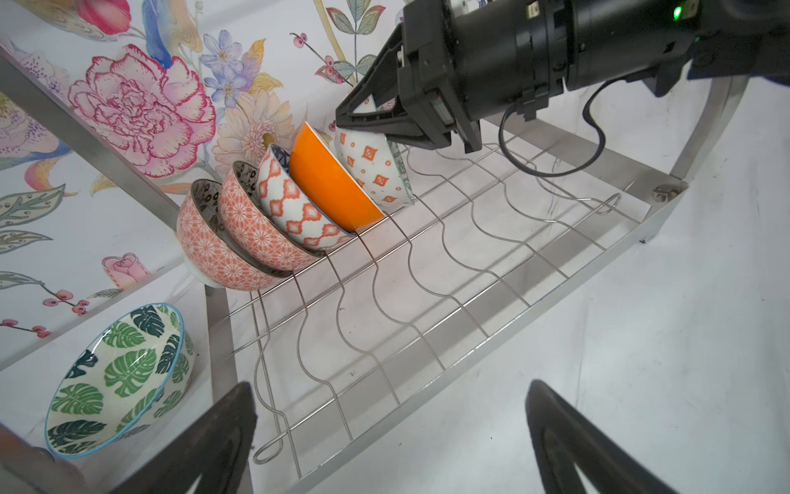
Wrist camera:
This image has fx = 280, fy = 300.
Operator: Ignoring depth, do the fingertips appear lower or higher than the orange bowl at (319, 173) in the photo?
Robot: lower
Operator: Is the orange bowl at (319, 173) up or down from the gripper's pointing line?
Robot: up
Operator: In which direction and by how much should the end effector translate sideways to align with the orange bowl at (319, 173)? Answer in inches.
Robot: left 2.4
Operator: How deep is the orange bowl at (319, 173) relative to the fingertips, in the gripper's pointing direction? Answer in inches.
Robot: 6.6
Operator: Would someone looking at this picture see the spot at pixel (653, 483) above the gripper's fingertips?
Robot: no
